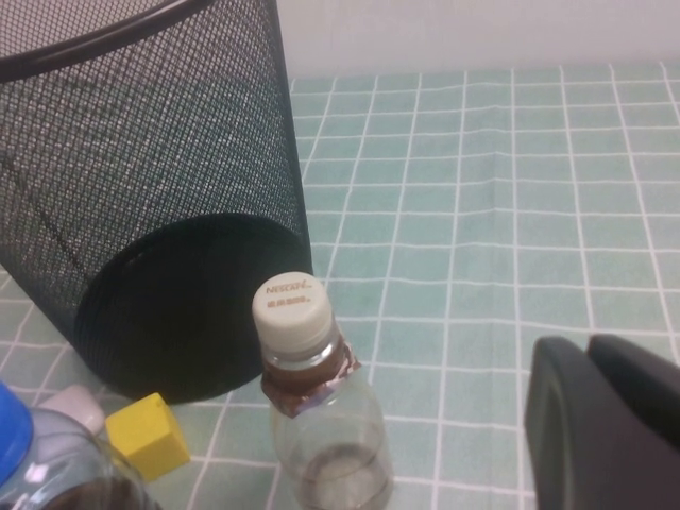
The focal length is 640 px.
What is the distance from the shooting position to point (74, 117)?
12.74 inches

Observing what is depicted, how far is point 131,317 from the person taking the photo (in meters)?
0.419

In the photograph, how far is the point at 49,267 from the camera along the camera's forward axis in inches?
14.88

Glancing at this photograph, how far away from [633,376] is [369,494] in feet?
1.000

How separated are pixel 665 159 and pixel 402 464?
0.388 m

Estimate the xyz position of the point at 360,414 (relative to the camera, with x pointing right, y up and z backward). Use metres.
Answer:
(0.012, -0.079, -0.347)

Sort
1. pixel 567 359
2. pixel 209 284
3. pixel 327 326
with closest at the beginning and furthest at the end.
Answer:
1. pixel 567 359
2. pixel 327 326
3. pixel 209 284

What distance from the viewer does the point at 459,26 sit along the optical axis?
0.736 metres

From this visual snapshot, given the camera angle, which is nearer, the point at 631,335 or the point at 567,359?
the point at 567,359

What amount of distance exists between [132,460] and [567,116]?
53.9 centimetres

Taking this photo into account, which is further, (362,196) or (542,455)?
(362,196)

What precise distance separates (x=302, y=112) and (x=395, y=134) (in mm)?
136

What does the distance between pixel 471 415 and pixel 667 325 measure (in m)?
0.161

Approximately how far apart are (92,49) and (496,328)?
13.36 inches

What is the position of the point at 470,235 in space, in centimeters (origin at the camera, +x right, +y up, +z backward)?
(11.8, 3.0, -57.4)

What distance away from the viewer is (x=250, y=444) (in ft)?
1.492

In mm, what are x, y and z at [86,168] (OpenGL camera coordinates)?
(-133, 53, -344)

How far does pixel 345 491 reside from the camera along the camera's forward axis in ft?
1.201

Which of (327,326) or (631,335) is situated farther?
(631,335)

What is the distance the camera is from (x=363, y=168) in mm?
679

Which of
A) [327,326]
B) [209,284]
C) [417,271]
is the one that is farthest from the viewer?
[417,271]

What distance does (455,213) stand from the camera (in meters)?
0.601

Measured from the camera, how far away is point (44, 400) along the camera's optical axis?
518mm
